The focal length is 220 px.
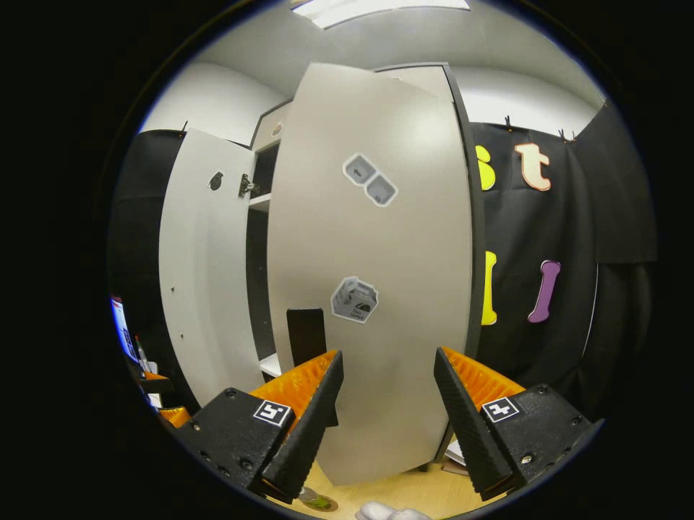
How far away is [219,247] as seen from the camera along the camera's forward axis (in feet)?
1.567

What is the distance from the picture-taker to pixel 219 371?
414 millimetres

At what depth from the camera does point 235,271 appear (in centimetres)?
52.4

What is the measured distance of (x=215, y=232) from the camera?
18.33 inches

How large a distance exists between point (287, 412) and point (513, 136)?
1393 millimetres

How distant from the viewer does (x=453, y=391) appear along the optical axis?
0.086 m

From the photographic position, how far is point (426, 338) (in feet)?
0.785

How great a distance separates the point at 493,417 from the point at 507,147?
49.50 inches

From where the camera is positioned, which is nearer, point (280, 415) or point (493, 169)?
point (280, 415)

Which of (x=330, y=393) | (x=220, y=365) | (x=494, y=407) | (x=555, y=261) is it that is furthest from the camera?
(x=555, y=261)

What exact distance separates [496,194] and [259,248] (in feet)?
3.231

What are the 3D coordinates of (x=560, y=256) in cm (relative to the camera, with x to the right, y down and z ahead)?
(93.0, -4.9, 59.9)

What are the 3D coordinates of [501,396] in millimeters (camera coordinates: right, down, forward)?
(72, 75, 63)

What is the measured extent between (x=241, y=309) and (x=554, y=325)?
4.046ft

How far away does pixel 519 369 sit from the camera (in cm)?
64.3

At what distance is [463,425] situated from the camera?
61 millimetres

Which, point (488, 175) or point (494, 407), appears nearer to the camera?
point (494, 407)

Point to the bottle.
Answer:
(312,497)
